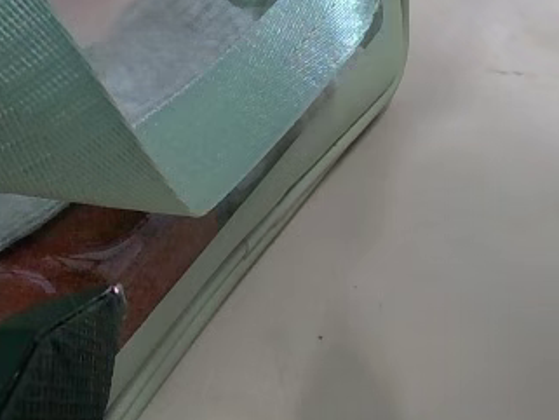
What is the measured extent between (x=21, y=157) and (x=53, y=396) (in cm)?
4.9

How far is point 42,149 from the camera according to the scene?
0.366ft

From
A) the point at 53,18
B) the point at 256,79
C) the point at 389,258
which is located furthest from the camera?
the point at 389,258

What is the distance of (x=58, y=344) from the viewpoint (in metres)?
0.08

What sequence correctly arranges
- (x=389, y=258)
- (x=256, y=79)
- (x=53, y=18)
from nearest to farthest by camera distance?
(x=53, y=18) < (x=256, y=79) < (x=389, y=258)

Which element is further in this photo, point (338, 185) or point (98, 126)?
point (338, 185)

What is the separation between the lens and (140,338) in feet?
0.55

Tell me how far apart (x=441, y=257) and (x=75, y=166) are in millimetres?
113

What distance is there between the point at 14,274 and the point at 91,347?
73 mm

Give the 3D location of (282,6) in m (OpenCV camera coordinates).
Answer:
(0.001, -0.048, 0.166)

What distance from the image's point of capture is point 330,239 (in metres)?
0.20

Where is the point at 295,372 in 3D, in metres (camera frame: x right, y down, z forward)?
(0.004, 0.039, 0.164)

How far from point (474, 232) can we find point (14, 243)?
125mm

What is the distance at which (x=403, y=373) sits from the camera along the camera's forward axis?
161mm

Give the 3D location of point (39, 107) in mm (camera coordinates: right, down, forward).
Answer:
(-36, -15, 107)

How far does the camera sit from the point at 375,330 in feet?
0.57

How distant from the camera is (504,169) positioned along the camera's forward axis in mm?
224

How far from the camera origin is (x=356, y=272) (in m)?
0.19

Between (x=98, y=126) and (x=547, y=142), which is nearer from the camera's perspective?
(x=98, y=126)

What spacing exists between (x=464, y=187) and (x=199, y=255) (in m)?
0.09

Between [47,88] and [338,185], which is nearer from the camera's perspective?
[47,88]

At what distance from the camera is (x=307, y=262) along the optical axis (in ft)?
0.64

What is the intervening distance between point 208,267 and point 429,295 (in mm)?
59
